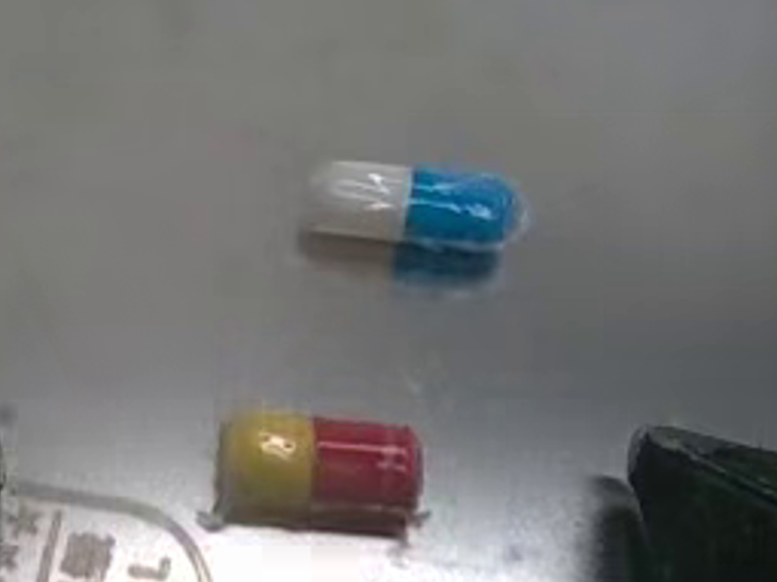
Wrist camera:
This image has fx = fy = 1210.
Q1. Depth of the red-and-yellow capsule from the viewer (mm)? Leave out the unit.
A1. 100

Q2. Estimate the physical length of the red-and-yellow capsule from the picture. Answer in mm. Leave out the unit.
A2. 17

